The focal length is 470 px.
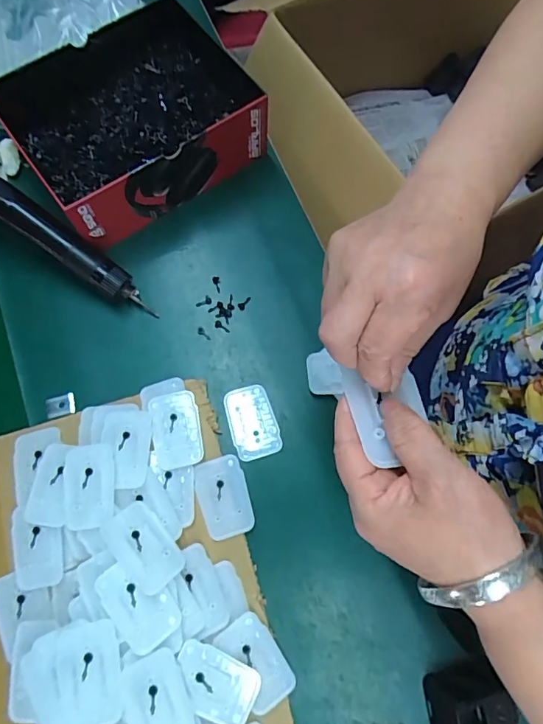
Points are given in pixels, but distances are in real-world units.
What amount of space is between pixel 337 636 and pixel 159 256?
0.413m

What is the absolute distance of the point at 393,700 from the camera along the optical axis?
41.8cm

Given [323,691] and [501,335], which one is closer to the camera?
[501,335]

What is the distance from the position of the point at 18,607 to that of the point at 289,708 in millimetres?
243

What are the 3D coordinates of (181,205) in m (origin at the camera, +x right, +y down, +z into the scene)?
(-0.104, -0.183, 0.541)

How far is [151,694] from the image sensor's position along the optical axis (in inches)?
14.75

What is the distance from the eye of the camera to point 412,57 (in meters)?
0.813

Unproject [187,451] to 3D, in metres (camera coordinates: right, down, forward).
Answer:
(-0.079, 0.083, 0.452)

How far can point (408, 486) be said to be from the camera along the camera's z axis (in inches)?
9.34

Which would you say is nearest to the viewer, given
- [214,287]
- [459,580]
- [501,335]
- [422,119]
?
[459,580]

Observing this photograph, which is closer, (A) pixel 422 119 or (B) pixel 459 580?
(B) pixel 459 580

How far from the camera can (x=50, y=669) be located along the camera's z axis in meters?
0.377

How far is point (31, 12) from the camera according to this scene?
1.680 feet

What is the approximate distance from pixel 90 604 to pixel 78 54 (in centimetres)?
55.8

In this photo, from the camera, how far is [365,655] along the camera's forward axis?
0.425 m

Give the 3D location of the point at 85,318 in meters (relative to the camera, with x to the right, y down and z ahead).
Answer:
(-0.195, -0.046, 0.494)

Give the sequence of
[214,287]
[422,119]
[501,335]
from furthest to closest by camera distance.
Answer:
1. [422,119]
2. [214,287]
3. [501,335]

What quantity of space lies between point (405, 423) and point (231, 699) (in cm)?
29.9

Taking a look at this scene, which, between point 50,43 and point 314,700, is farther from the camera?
point 50,43

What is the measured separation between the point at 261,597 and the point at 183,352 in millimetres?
242

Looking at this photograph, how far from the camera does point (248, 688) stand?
1.319ft

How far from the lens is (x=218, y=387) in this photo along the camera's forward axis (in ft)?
1.583

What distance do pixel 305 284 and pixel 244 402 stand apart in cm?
14.6
